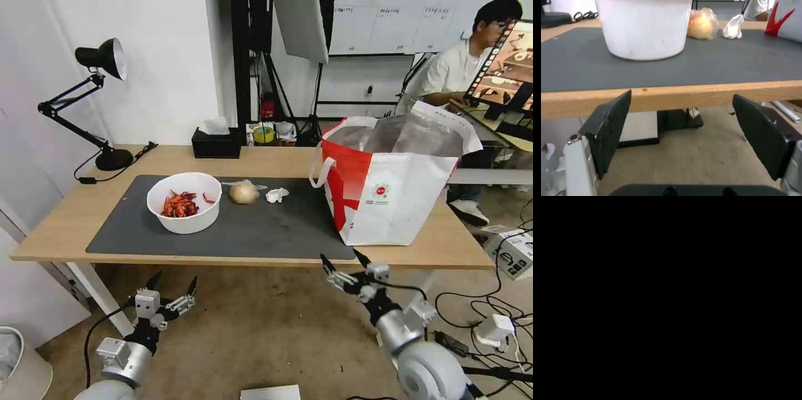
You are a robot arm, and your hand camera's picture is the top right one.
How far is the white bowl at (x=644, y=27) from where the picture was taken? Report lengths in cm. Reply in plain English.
23.8 cm from the camera.

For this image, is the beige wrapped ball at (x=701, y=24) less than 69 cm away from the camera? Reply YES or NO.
YES

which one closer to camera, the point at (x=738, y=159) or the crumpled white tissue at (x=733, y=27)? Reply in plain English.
the crumpled white tissue at (x=733, y=27)

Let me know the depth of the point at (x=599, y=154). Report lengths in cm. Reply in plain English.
Around 8.0 cm.

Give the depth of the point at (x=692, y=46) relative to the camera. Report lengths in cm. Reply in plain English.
About 36.2 cm.

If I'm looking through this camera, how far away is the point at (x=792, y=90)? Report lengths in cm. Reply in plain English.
Around 23.0 cm.

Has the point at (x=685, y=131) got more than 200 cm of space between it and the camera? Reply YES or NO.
NO

